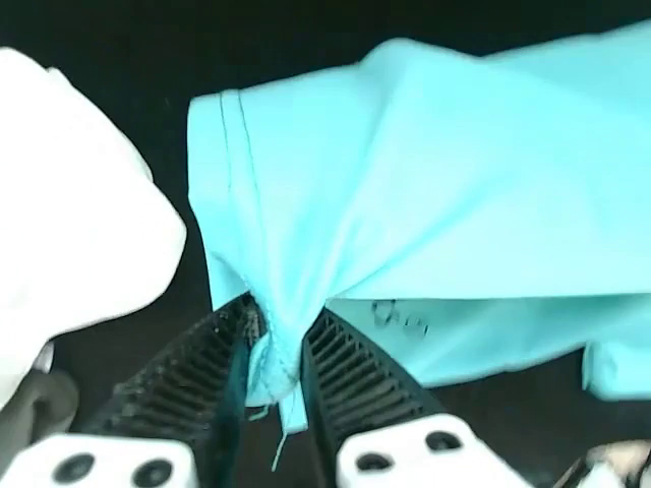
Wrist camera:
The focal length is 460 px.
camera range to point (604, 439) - 0.251 metres.
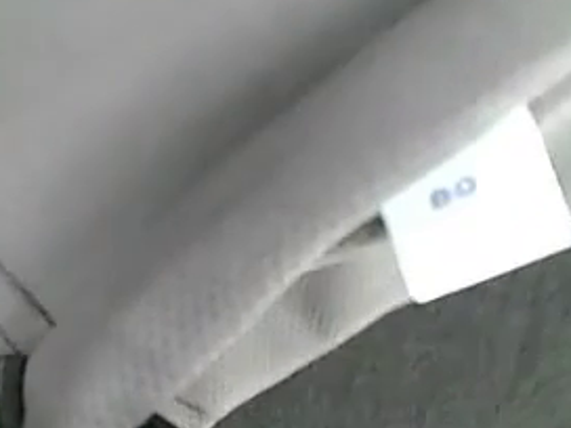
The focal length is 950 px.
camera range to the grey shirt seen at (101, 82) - 0.133 metres.
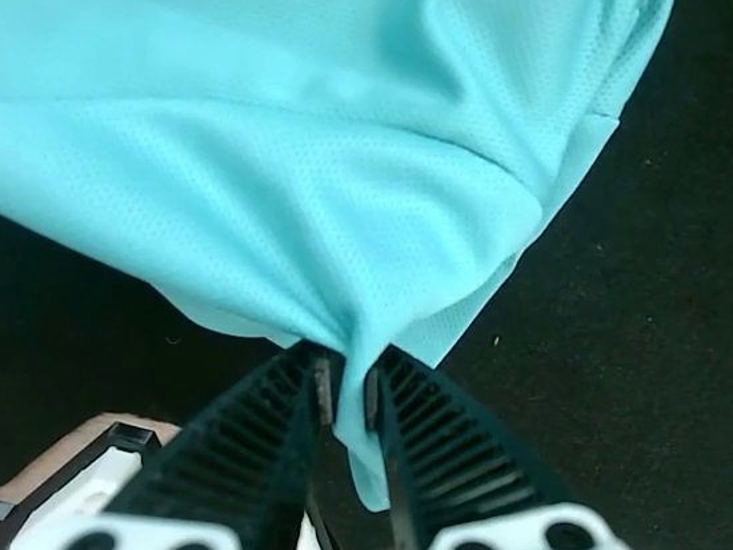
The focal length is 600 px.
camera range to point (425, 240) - 0.135 metres.
